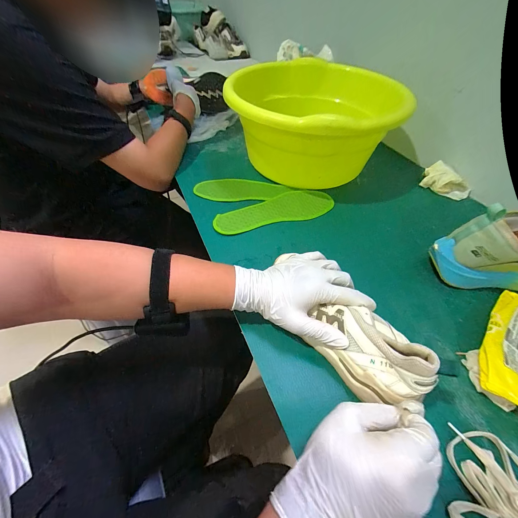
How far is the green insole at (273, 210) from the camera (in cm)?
50.2
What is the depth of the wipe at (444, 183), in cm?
54.5
